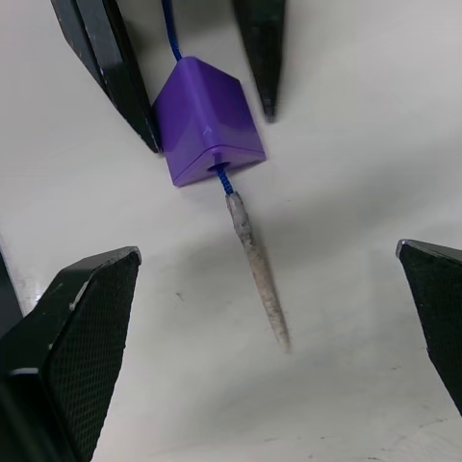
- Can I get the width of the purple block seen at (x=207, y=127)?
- 3 cm.
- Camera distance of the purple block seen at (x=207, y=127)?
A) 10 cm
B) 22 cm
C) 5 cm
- A
